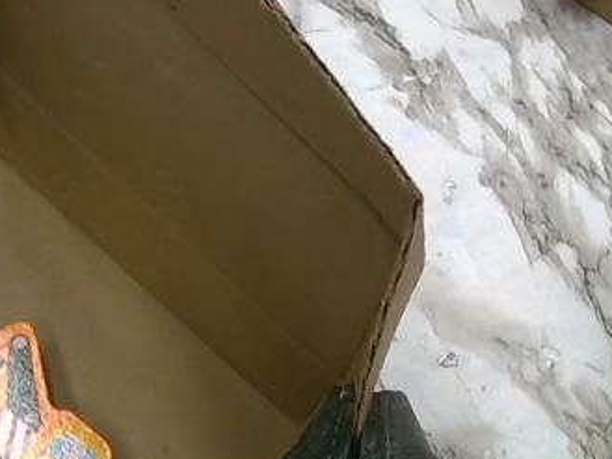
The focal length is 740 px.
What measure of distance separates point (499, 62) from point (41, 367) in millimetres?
252

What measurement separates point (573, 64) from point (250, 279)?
245 mm

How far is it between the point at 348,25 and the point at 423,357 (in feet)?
0.55

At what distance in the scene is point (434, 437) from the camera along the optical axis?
0.890 feet

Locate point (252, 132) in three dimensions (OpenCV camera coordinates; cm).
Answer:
(-1.1, -2.1, 16.5)

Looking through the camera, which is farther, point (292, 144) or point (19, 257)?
point (19, 257)

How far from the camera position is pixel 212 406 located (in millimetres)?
257

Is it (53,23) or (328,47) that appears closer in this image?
(53,23)

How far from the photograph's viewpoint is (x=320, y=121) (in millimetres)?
145

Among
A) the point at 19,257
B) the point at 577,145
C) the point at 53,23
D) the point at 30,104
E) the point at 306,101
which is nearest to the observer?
the point at 306,101

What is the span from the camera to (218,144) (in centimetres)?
17.9

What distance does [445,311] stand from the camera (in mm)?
297

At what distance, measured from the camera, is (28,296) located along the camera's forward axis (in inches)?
10.53

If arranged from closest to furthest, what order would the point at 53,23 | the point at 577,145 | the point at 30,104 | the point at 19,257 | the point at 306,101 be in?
1. the point at 306,101
2. the point at 53,23
3. the point at 30,104
4. the point at 19,257
5. the point at 577,145

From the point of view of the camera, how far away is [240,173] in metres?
0.18

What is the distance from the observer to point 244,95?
6.26 inches

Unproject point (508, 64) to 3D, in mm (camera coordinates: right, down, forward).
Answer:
(101, -82, 366)

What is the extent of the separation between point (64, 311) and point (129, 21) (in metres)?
0.13

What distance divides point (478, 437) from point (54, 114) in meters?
0.19

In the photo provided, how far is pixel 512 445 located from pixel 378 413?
6.84 inches

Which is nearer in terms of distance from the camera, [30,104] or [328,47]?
[30,104]

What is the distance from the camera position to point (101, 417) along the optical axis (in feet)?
0.82

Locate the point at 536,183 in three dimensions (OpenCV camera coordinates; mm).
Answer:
(107, -22, 335)
